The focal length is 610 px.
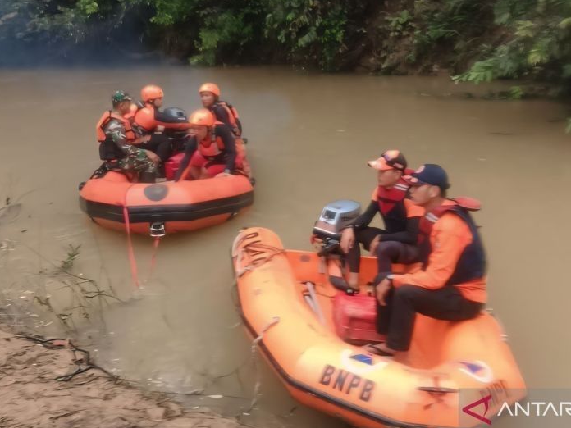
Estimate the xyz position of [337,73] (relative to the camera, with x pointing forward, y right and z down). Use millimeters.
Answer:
(13157, 1117, -3015)

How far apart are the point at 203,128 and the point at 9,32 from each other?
44.6 ft

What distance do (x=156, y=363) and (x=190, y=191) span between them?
1.84m

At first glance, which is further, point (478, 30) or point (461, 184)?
point (478, 30)

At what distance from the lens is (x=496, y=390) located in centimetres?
275

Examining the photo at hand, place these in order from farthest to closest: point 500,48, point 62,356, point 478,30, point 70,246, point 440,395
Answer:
point 478,30, point 500,48, point 70,246, point 62,356, point 440,395

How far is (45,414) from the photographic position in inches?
114

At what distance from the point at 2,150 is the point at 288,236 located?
15.3 ft

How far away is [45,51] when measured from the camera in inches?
675

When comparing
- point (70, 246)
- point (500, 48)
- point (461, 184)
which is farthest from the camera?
point (500, 48)

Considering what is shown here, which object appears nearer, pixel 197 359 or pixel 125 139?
pixel 197 359

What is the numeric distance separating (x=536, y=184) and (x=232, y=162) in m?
3.05

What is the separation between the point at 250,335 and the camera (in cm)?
355

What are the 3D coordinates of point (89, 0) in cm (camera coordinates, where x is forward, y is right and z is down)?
(1524, -484, -527)

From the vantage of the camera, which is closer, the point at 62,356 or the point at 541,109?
the point at 62,356

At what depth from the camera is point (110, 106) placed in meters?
10.9

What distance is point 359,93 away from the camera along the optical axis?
1095 centimetres

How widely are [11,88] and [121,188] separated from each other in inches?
364

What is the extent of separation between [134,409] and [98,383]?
16.1 inches

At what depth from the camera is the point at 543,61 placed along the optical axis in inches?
297

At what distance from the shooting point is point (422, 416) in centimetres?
266

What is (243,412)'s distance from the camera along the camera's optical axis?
3.34m

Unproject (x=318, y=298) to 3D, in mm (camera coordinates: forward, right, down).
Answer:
(4132, 224, 566)
